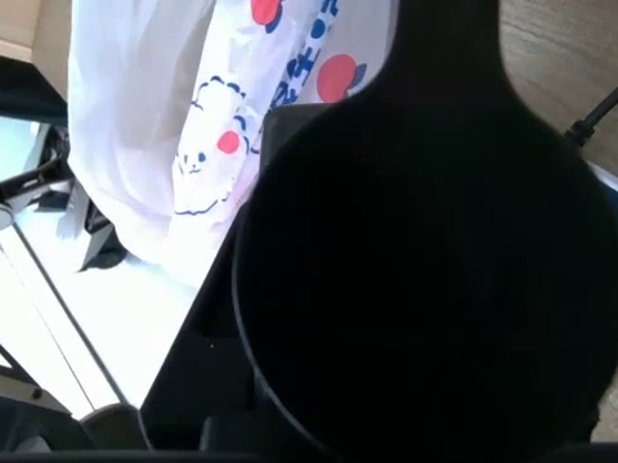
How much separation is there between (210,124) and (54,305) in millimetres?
2279

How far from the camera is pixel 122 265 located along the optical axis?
5.739ft

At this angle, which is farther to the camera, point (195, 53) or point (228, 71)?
point (195, 53)

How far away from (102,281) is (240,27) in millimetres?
1908

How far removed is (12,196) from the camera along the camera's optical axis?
1.535m

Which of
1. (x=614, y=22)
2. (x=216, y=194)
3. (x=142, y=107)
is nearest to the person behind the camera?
(x=614, y=22)

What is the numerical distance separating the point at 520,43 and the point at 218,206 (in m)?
0.201

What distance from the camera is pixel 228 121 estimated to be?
0.796 feet

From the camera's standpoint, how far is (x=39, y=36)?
1.775 ft

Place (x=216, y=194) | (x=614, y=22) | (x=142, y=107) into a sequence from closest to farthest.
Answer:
(x=614, y=22) < (x=216, y=194) < (x=142, y=107)

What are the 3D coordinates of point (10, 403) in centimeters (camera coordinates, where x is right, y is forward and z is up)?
(-33.1, 45.3, -19.1)

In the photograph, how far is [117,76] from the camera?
1.077ft

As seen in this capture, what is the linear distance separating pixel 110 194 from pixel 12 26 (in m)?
0.393

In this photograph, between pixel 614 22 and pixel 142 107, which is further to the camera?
pixel 142 107

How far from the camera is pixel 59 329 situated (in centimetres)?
201.1

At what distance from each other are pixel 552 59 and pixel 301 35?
13.1 cm

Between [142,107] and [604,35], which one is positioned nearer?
[604,35]

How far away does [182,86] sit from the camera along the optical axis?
0.366 m

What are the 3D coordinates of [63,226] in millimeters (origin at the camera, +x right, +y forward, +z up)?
(-986, 1648, 19)

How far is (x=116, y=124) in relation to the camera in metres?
0.342

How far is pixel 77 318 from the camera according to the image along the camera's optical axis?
6.559ft

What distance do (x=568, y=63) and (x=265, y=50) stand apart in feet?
0.504

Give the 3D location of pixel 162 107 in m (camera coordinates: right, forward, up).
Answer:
(-0.130, 0.366, 0.110)
